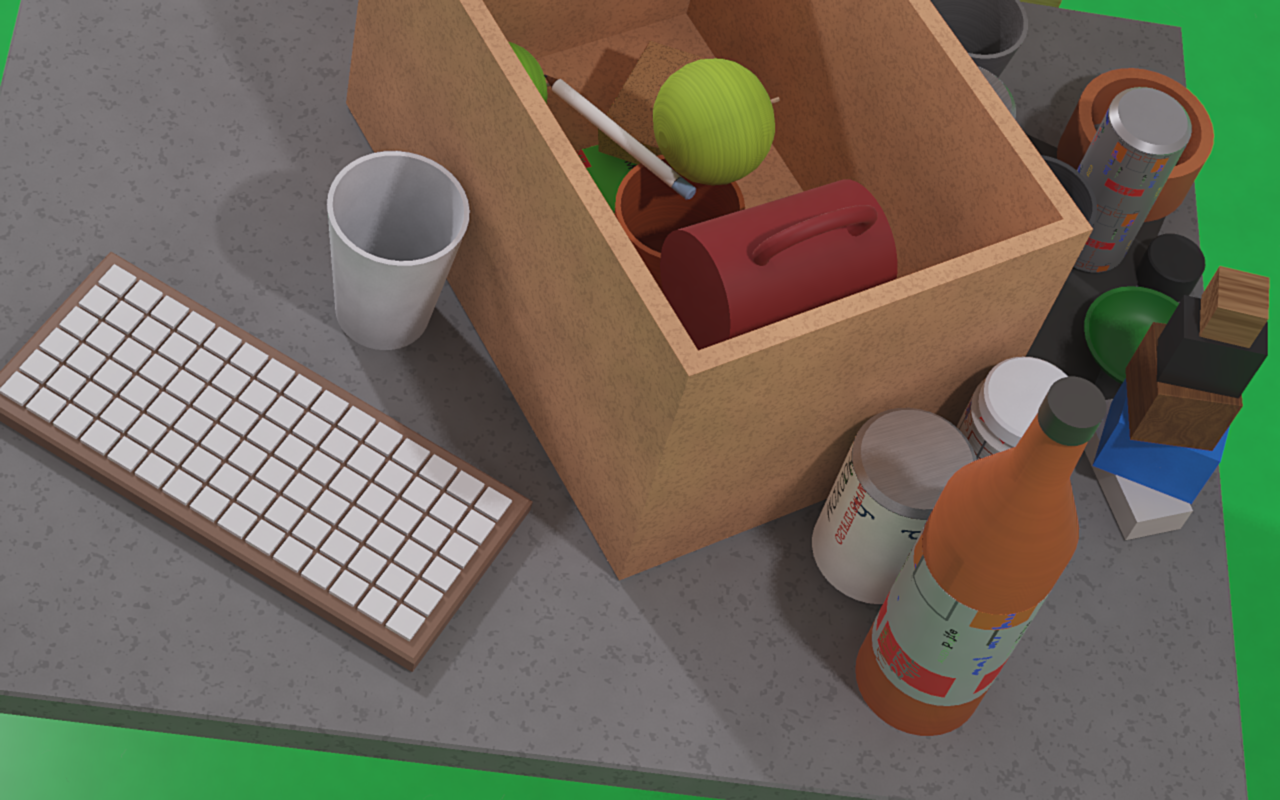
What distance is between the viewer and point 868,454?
1473 millimetres

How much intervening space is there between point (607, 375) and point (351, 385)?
0.664ft

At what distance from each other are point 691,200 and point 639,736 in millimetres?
329

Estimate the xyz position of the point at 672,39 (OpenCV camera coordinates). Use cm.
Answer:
(2.2, -24.3, 175.5)

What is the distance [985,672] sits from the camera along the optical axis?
1.45 meters

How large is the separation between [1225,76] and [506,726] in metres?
1.88

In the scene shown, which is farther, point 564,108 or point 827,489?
point 564,108

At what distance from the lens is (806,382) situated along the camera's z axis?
56.03 inches

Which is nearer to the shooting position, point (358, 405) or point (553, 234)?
point (553, 234)

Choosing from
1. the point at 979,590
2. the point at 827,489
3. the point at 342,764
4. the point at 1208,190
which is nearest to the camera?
the point at 979,590

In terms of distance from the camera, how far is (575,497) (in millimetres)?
1545

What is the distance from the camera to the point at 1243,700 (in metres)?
2.62

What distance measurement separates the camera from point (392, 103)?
1.60 meters

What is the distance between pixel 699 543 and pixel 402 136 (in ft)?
1.03

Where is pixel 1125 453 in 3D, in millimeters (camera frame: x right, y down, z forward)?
(294, 32, 1580)

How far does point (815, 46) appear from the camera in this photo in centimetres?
162.7

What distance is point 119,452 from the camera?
4.913ft
